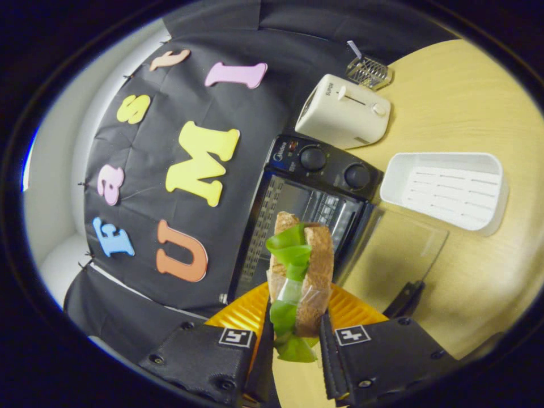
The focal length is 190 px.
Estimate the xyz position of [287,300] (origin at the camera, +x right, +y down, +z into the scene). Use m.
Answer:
(0.008, 0.062, 0.089)

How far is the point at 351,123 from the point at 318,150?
0.143 meters

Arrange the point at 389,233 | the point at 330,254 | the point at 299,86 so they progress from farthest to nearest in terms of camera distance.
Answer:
the point at 299,86 → the point at 389,233 → the point at 330,254

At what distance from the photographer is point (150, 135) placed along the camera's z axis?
69.0 cm

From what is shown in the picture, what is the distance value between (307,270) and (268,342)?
5.1cm

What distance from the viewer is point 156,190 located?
0.739 meters

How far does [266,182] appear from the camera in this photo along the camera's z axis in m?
0.227

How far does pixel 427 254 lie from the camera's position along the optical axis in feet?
0.422

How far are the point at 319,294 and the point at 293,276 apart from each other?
1.9 cm

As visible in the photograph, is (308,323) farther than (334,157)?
No

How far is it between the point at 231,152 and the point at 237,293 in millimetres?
606

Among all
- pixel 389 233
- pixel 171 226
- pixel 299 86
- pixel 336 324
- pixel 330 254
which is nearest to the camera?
pixel 336 324

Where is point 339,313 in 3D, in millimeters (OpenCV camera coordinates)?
(37, 71, 81)

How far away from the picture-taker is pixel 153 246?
78.6 centimetres

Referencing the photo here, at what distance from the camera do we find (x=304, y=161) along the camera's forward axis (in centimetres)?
22.8

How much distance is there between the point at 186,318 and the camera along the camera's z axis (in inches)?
31.89

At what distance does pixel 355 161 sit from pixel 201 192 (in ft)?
2.165

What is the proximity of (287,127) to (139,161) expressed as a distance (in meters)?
0.741

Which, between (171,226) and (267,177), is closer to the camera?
(267,177)

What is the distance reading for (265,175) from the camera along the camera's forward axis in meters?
0.224

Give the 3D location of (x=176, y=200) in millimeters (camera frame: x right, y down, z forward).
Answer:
(-436, -18, 745)

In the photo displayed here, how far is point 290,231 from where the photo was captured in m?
0.108

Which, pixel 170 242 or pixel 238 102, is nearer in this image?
pixel 238 102
